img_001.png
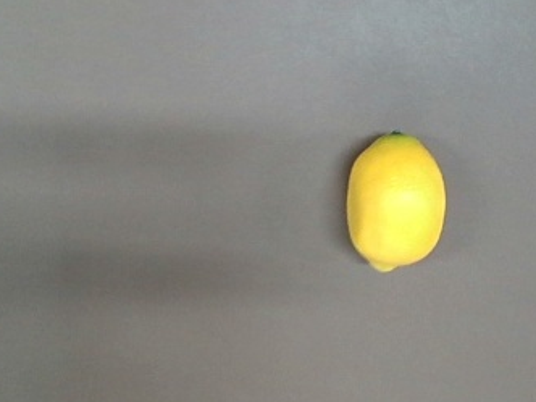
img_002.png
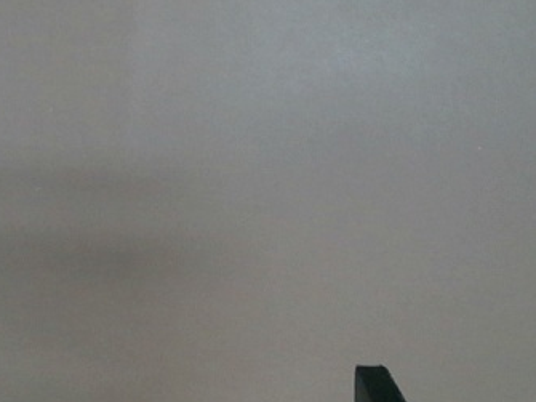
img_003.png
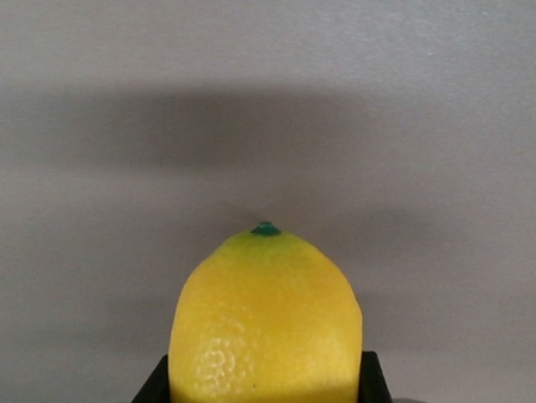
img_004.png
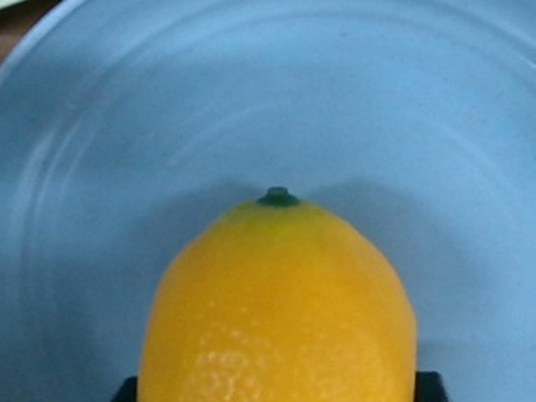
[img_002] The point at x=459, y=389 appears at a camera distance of 702 mm.
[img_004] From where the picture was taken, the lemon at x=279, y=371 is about 122 mm away.
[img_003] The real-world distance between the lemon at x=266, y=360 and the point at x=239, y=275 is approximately 25 mm.
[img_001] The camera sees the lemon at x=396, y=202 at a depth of 382 mm.
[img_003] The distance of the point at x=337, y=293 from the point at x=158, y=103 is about 94 mm.
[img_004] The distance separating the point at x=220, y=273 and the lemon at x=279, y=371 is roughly 23 mm.
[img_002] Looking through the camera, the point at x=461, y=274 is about 677 mm away.
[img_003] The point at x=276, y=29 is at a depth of 161 mm.
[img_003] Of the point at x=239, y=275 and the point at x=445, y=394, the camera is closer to the point at x=239, y=275.
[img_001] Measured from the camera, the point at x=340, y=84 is 420 mm away.
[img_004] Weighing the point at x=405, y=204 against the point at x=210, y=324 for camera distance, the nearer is the point at x=210, y=324.
